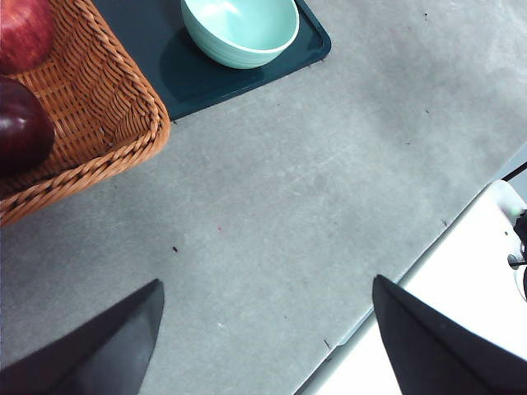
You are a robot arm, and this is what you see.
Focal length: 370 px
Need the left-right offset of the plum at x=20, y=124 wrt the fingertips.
15.8 centimetres left
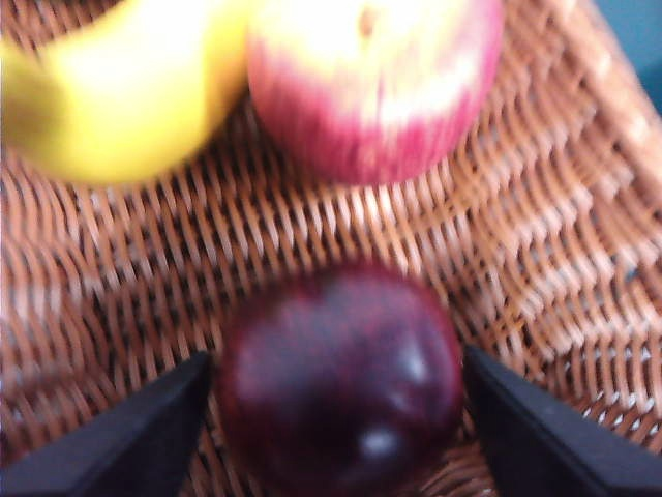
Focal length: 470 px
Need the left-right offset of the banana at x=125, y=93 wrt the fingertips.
5.0 centimetres left
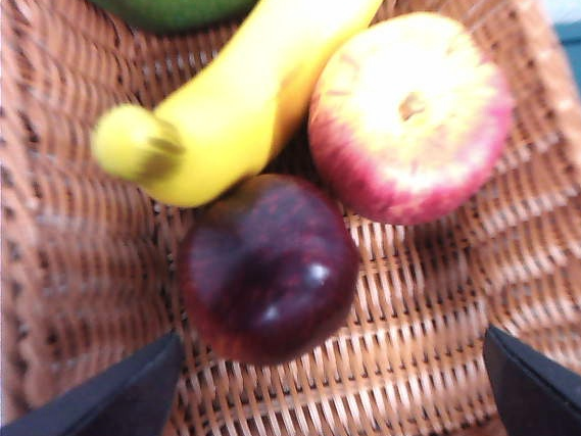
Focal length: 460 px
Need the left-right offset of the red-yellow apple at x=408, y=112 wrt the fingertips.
2.3 centimetres right
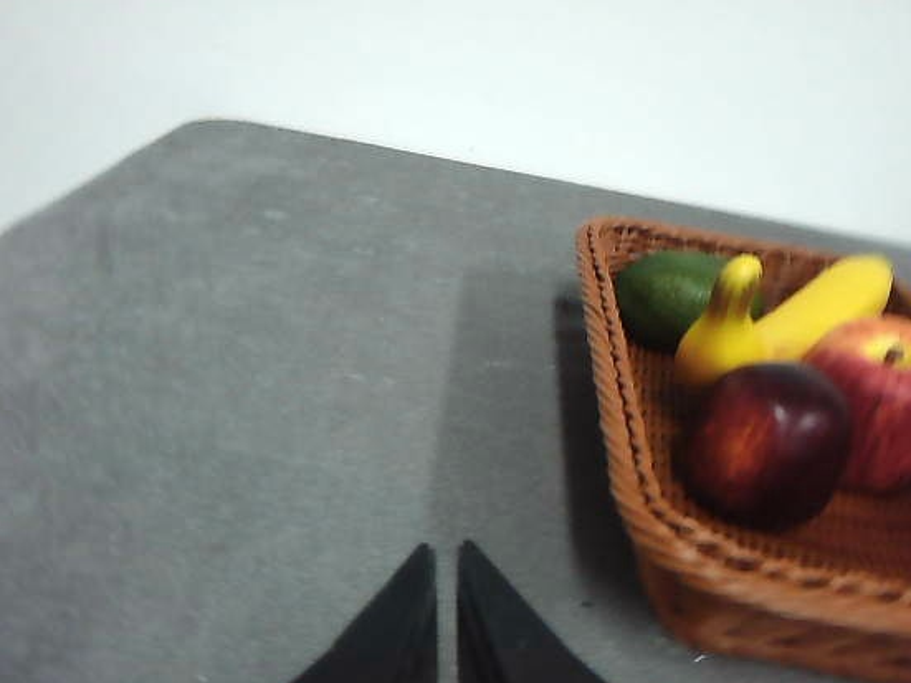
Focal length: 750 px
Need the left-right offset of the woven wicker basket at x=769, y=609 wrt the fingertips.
9.1 centimetres right
